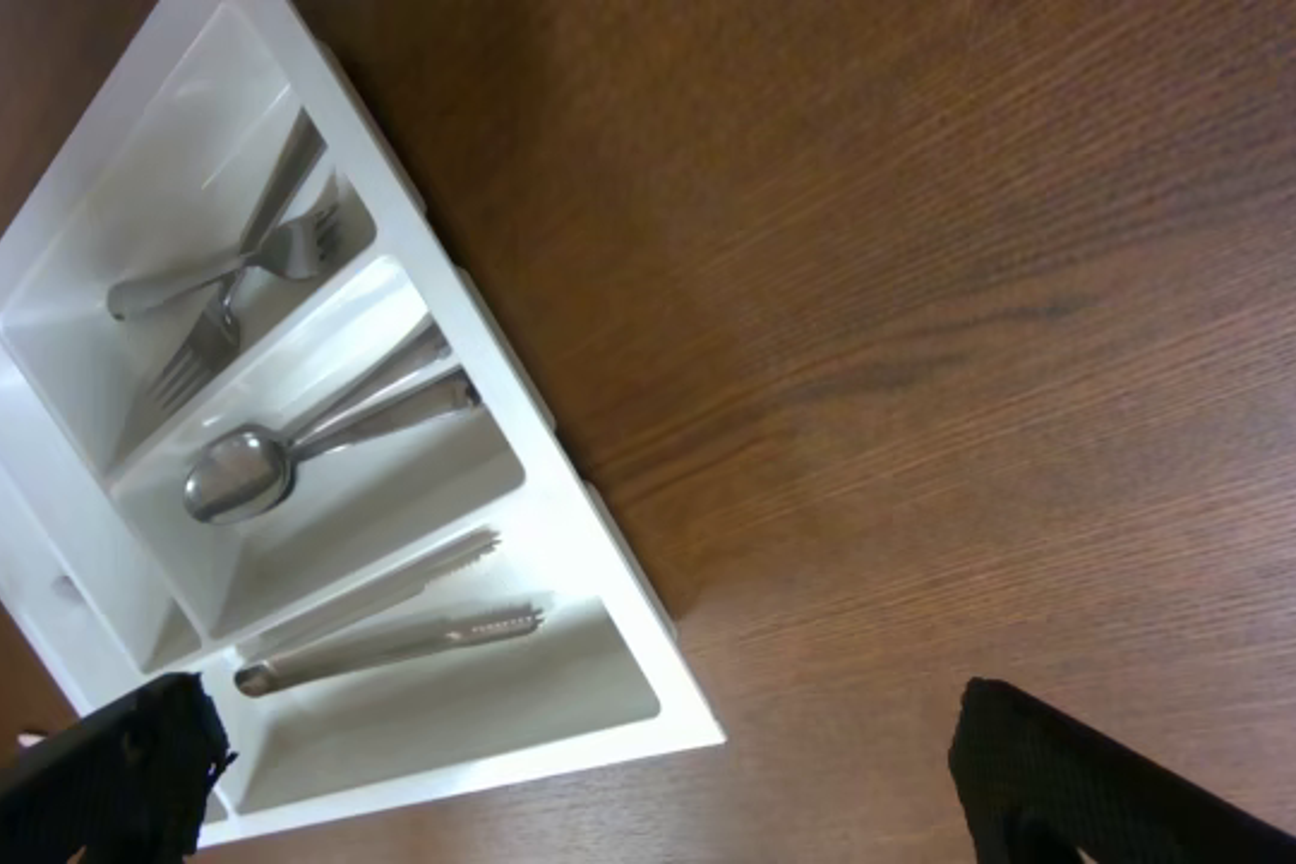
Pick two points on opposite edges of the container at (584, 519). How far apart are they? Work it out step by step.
Physical size ~ 33.0 cm
Opposite edges: (55, 157), (445, 796)
Apparent size = sqrt((445 - 55)**2 + (796 - 157)**2) = 749 px
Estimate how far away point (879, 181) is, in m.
0.246
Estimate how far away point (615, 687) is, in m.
0.318
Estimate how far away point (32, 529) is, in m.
0.504
